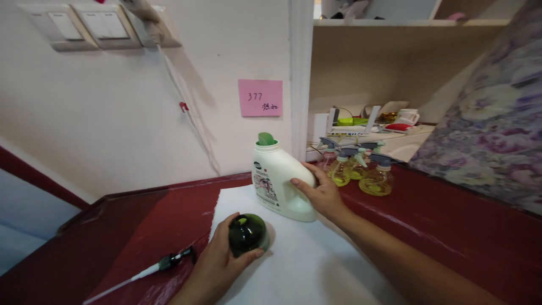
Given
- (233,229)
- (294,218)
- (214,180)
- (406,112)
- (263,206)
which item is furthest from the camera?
(406,112)

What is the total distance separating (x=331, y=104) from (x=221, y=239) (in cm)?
107.2

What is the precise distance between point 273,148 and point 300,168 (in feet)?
0.264

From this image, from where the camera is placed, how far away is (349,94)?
903mm

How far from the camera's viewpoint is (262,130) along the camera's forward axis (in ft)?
1.616

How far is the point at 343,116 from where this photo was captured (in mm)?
829

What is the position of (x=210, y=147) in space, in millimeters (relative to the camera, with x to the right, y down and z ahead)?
(-209, -23, 494)

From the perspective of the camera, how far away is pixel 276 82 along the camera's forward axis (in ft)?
1.356

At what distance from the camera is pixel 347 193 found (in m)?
0.432

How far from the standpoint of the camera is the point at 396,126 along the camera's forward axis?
72.8 cm

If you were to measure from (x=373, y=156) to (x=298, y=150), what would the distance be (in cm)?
25.6

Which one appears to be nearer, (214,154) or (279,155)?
(279,155)

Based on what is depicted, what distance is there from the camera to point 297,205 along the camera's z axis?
32.2 centimetres

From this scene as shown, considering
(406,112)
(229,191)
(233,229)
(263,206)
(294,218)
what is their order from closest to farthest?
(233,229)
(294,218)
(263,206)
(229,191)
(406,112)

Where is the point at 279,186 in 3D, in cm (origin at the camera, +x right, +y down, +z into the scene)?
(2.9, 10.7, 30.9)

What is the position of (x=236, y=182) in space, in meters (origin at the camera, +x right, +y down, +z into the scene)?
(-0.122, 0.162, 0.543)

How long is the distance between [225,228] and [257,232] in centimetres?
6.5

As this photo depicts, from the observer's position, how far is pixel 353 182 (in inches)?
18.07

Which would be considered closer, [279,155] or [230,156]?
[279,155]

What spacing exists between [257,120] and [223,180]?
35.0 cm

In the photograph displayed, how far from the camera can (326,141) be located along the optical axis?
1.609 feet

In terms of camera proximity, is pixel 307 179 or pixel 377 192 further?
pixel 377 192

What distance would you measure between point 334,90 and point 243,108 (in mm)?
789
